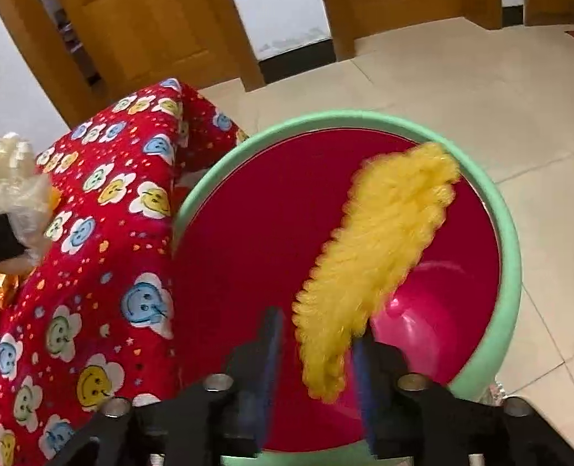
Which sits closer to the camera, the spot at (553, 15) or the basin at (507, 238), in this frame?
the basin at (507, 238)
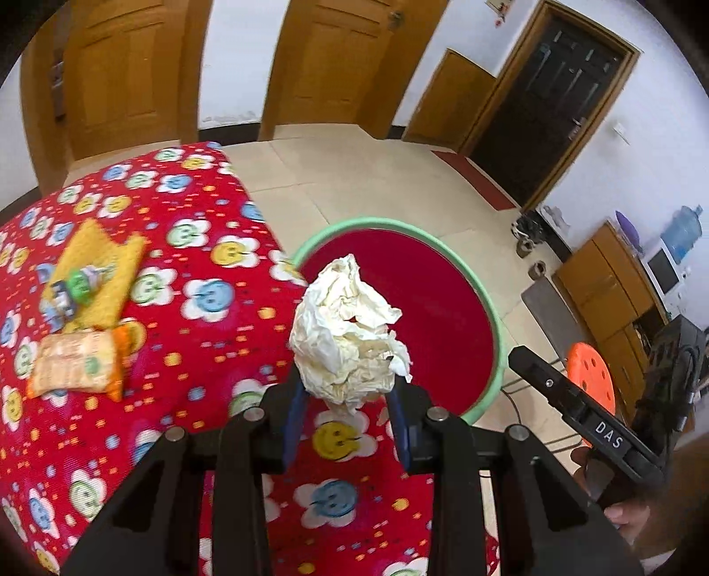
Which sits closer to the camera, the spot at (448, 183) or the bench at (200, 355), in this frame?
the bench at (200, 355)
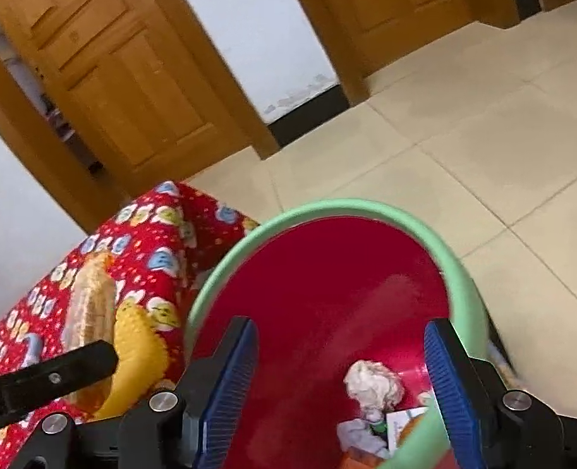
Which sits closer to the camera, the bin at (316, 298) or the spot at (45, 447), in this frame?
the spot at (45, 447)
